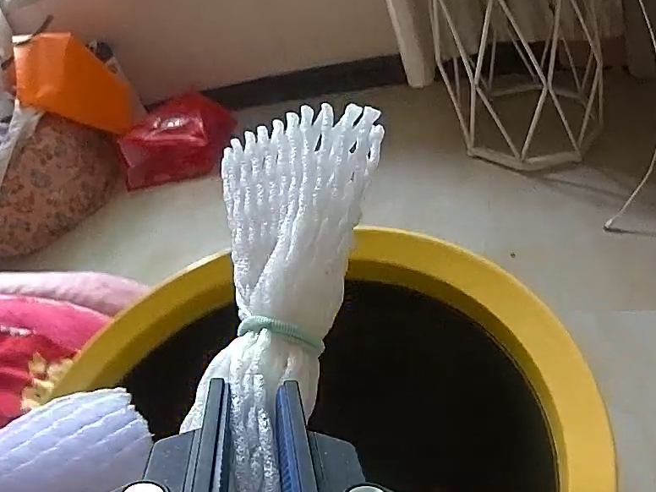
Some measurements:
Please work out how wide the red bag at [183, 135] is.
1.2 feet.
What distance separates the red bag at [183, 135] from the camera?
4.8 feet.
